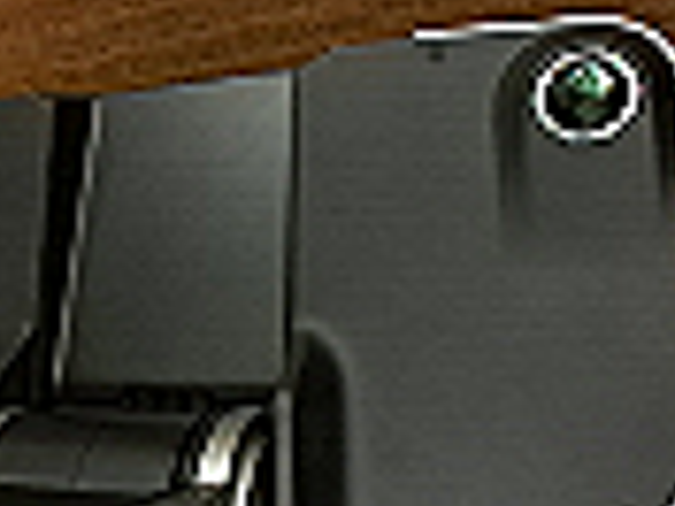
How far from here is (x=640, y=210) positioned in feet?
1.303

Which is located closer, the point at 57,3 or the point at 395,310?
the point at 395,310

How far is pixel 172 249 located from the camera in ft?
1.589

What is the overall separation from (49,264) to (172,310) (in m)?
0.100

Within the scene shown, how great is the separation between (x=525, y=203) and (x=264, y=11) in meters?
0.423

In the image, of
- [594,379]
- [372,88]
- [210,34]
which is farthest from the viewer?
[210,34]

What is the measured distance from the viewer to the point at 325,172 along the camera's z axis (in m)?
0.435

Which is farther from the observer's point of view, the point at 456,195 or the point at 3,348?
the point at 3,348

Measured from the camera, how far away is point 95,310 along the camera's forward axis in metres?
0.483

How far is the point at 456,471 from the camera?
397 millimetres

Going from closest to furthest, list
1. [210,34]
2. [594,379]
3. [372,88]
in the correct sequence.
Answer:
[594,379], [372,88], [210,34]

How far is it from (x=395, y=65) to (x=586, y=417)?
23.3 cm

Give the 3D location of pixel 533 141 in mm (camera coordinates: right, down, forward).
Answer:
(111, -64, 414)

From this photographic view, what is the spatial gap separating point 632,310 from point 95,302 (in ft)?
1.132

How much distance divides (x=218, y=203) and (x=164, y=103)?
0.316 feet

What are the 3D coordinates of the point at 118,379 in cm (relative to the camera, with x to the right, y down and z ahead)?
(-15.1, 8.8, 46.5)

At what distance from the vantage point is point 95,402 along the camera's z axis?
0.462 m

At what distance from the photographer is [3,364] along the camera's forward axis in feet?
1.532

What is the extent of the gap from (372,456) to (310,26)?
1.499 ft

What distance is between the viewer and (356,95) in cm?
43.7

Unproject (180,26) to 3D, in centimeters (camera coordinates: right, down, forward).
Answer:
(-17.0, -24.4, 74.2)

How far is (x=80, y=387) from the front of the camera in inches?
18.45

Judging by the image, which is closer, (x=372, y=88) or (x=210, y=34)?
(x=372, y=88)
